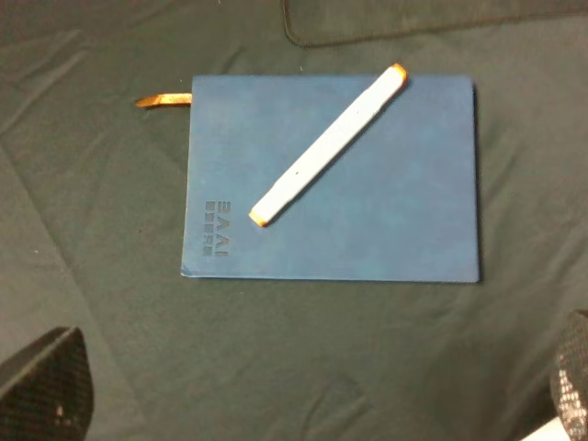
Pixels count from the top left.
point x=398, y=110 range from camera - 41.0 cm
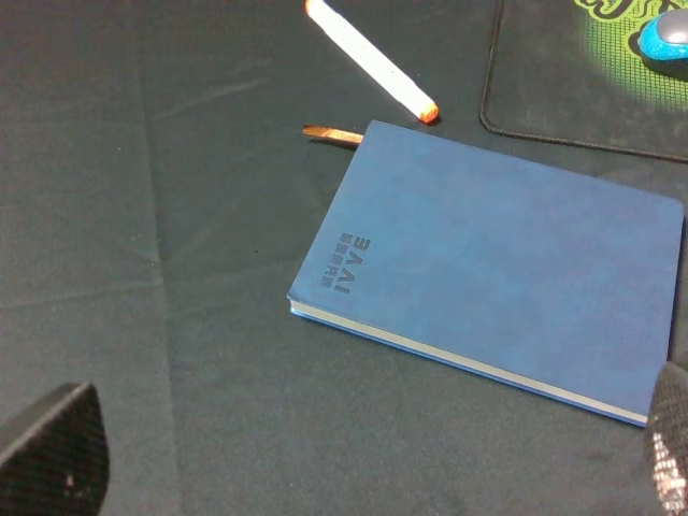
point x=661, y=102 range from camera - 47.7 cm
